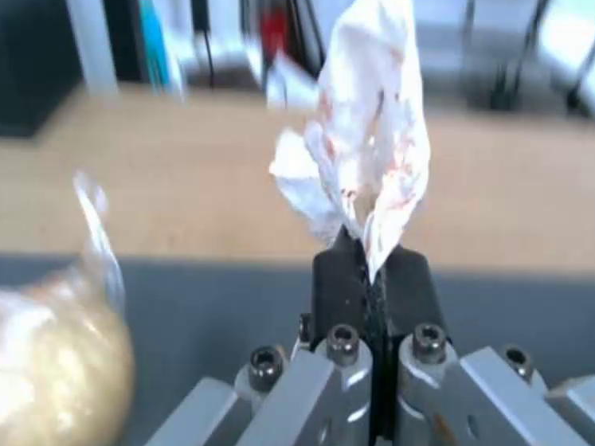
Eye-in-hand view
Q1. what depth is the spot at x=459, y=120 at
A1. 49.4 centimeters

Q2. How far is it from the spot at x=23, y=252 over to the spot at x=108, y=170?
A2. 9.6 centimeters

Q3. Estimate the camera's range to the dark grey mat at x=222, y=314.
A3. 27.0 centimeters

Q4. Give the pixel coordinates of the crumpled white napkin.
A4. x=366, y=123

